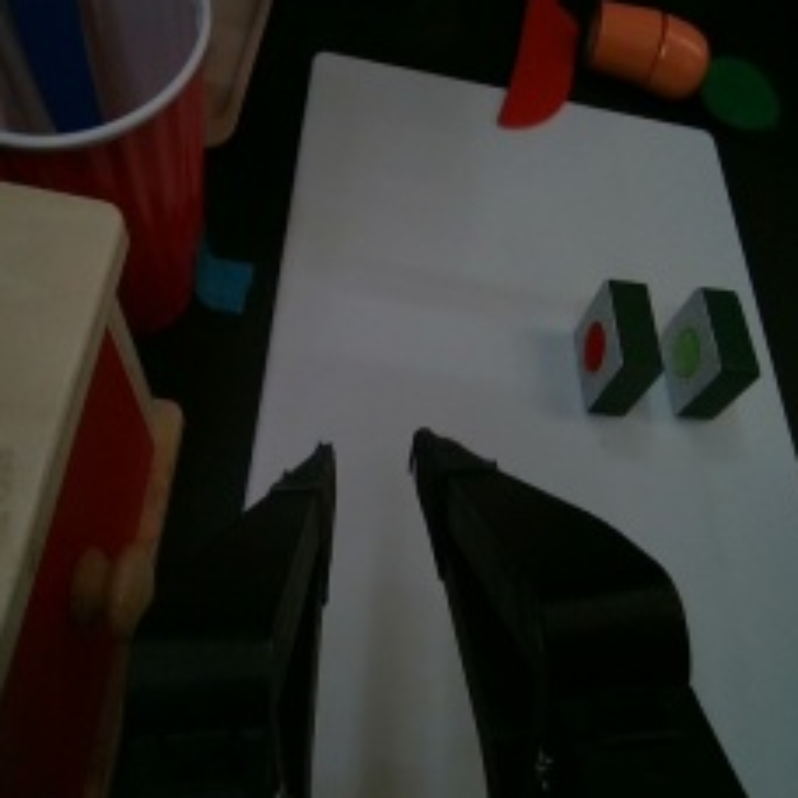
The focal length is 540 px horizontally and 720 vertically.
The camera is twenty-two centimetres above the tabletop.
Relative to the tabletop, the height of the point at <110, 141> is nine centimetres.
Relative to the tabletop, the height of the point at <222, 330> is zero centimetres.
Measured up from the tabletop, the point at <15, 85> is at seven centimetres.
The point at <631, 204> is zero centimetres above the tabletop.
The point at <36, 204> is ten centimetres above the tabletop.
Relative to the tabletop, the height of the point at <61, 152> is ten centimetres.
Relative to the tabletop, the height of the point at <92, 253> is ten centimetres.
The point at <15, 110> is six centimetres above the tabletop.
